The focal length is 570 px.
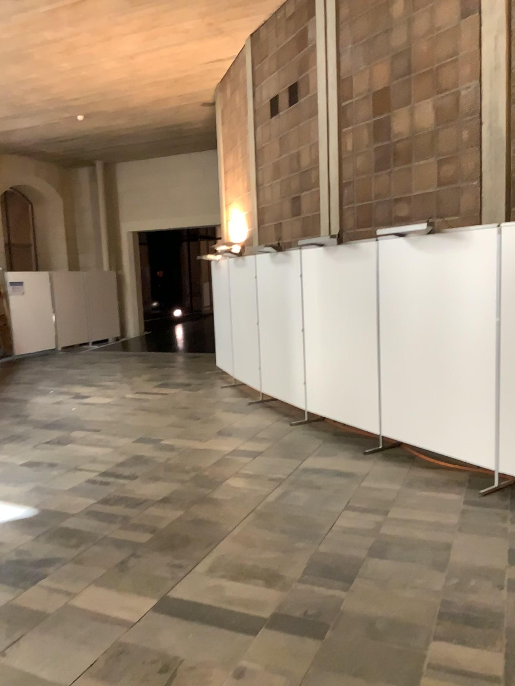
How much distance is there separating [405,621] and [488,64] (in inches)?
153

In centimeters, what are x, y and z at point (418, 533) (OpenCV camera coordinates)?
(101, 124, 357)

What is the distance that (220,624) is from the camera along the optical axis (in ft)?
9.04

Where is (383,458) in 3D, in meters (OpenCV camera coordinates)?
(1.11, 1.07, 4.99)

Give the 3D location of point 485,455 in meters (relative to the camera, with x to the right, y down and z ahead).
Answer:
(1.73, 0.91, 4.32)

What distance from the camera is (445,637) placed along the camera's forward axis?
257 centimetres

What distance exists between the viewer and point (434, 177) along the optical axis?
489 centimetres

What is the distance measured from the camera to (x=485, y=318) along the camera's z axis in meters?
4.20

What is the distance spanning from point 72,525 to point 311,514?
1623 mm

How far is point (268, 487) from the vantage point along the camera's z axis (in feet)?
14.4

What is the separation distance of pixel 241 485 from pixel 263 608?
5.33 ft

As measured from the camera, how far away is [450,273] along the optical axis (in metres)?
4.48

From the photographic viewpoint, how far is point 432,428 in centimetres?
482

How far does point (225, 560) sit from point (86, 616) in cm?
83

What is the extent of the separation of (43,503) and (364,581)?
2.47 metres

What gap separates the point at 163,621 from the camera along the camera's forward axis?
280 centimetres

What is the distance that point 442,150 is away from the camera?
4.82m
